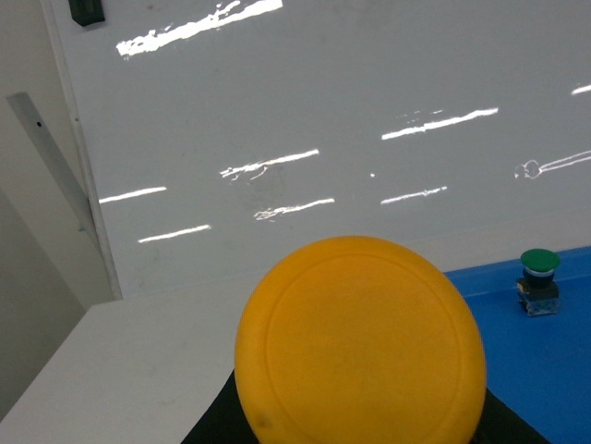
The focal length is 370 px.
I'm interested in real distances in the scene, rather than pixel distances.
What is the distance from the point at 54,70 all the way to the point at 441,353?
91.4 centimetres

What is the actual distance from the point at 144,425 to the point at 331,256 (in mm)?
501

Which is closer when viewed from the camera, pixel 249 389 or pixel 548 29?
pixel 249 389

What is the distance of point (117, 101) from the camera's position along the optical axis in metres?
0.712

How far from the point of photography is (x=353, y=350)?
64mm

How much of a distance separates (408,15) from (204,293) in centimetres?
61.2

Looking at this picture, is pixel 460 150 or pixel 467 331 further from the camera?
pixel 460 150

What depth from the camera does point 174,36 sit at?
0.686 metres

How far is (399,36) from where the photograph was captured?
63.8cm

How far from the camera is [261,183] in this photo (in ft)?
2.278

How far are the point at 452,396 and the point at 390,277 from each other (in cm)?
2.3

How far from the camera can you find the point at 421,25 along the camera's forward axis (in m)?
0.632

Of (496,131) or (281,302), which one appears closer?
(281,302)

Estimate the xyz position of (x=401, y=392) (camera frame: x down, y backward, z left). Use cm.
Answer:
(2.7, -6.1, -1.6)

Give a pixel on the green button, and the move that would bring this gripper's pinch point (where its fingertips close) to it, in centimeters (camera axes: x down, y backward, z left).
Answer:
[538, 280], offset (3.4, -31.8, -26.1)

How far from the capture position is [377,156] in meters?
0.664

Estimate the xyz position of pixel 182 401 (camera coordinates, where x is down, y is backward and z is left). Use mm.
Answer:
(223, -479, 157)

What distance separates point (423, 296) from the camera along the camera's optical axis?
68mm
